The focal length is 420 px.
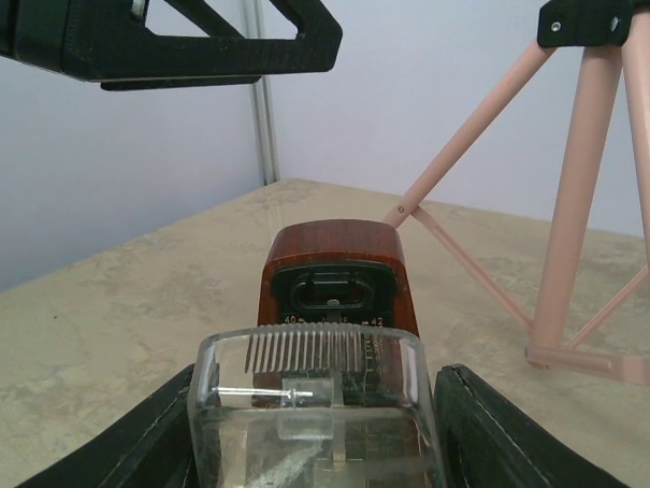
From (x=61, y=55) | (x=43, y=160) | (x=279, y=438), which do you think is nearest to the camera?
(x=279, y=438)

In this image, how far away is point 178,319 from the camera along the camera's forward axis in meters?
0.433

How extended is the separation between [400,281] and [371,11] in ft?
2.126

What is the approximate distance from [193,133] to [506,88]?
23.55 inches

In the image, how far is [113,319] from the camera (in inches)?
17.32

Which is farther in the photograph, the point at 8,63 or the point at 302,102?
the point at 302,102

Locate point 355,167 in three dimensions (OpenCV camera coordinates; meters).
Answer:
(0.055, -0.141, 0.773)

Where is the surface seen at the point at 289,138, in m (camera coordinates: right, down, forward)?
(-0.071, -0.211, 0.839)

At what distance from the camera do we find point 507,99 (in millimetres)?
249

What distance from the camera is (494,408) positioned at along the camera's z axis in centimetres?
7.1

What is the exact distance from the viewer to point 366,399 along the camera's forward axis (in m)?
0.074

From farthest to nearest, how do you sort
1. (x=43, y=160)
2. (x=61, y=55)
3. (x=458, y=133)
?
(x=43, y=160), (x=458, y=133), (x=61, y=55)

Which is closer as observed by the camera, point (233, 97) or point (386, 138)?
point (386, 138)

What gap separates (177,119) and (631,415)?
0.698 meters

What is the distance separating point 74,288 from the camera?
1.656 feet

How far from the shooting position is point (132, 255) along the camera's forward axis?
581 mm

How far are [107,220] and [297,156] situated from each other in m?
0.373

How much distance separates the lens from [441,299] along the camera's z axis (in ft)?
1.446

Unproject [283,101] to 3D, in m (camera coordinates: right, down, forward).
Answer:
(-0.081, -0.275, 0.813)

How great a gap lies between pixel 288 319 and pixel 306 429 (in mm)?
39

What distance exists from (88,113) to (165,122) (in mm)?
124

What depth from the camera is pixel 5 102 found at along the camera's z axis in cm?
50.7

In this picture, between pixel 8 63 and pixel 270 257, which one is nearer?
pixel 270 257
